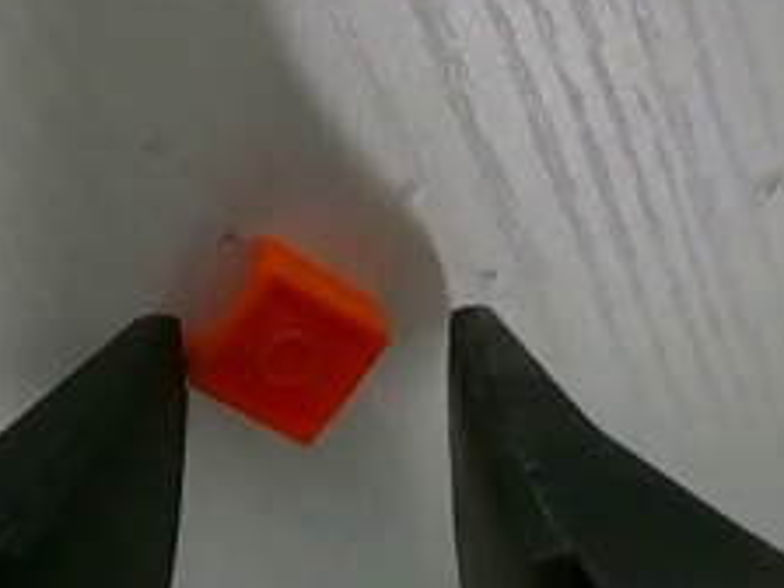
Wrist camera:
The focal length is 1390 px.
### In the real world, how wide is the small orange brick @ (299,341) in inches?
0.7 inches

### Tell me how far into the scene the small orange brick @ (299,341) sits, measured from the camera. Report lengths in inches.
5.8 inches

